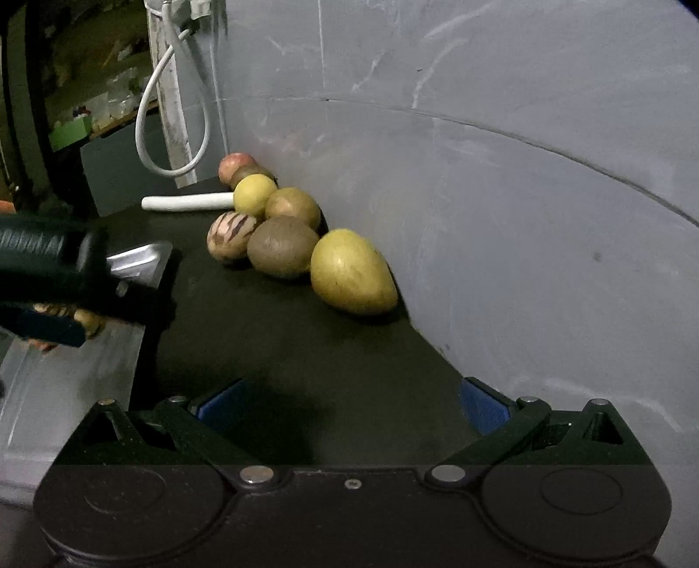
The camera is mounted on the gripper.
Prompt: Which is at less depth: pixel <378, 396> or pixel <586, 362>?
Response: Pixel <586, 362>.

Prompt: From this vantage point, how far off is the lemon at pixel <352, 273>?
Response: Roughly 21.0cm from the viewpoint.

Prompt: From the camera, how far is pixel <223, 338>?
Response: It's 22.8cm away.

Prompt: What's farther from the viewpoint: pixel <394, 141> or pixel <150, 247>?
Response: Pixel <150, 247>.

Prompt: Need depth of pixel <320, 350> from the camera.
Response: 21.8cm.

